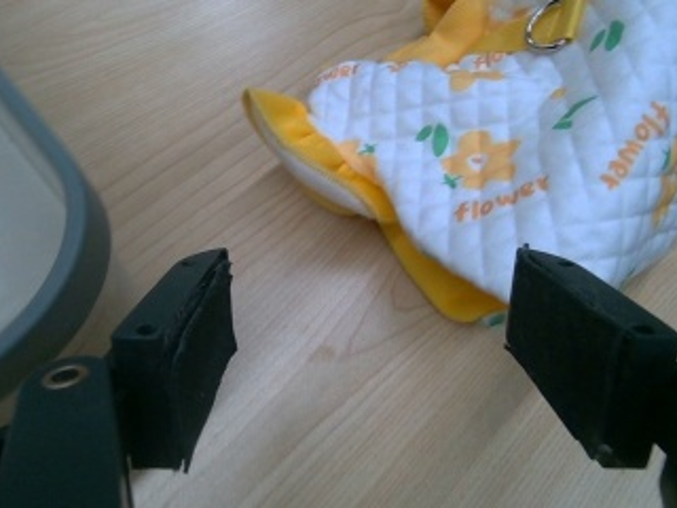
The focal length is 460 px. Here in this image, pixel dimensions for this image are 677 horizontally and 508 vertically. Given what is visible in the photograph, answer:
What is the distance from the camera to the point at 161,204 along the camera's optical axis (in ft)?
0.681

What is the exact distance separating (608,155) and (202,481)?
17.9 cm

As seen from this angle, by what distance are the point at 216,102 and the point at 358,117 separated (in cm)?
8.7

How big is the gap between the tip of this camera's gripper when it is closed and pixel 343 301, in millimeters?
82

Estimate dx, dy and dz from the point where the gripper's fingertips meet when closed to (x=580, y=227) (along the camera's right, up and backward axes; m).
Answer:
(0.072, 0.016, -0.035)

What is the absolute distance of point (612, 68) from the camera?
0.162 m

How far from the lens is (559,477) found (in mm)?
171

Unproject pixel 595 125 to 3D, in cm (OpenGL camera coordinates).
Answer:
(8.7, 4.4, -15.8)

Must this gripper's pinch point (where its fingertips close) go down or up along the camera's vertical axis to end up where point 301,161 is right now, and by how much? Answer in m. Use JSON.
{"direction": "up", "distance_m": 0.043}

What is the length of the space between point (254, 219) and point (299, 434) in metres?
0.094

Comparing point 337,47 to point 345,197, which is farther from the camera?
point 337,47

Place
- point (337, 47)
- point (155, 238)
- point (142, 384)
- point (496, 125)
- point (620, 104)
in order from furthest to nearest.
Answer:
point (337, 47) > point (155, 238) > point (496, 125) > point (620, 104) > point (142, 384)

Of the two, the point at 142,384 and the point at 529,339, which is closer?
the point at 142,384

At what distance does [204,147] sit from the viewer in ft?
0.731

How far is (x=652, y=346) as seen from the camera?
6.9 centimetres

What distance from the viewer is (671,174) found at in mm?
160

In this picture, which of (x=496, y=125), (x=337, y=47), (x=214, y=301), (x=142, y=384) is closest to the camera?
(x=142, y=384)

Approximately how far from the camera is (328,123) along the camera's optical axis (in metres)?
0.190

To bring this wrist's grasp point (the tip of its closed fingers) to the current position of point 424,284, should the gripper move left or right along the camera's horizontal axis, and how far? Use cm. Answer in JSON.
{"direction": "right", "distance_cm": 3.0}

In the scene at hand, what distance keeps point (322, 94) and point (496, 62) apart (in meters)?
0.074

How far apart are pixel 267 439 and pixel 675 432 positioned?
5.23 inches

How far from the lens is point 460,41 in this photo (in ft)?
0.724

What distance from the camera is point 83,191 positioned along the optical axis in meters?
0.106

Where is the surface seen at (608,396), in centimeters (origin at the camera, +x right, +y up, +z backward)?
(4.3, -2.3, -7.4)

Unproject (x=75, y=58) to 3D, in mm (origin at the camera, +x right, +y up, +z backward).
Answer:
(-143, 106, -242)

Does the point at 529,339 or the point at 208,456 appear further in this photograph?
the point at 208,456
